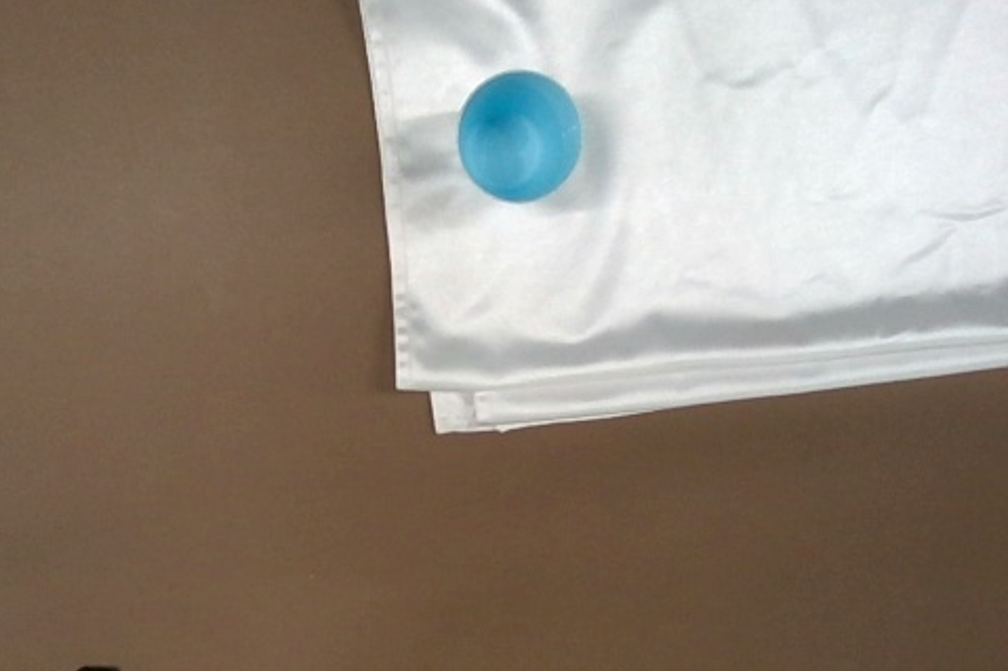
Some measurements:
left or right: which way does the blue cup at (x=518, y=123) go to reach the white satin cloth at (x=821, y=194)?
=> right
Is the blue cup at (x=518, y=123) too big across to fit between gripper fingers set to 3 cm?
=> Yes.
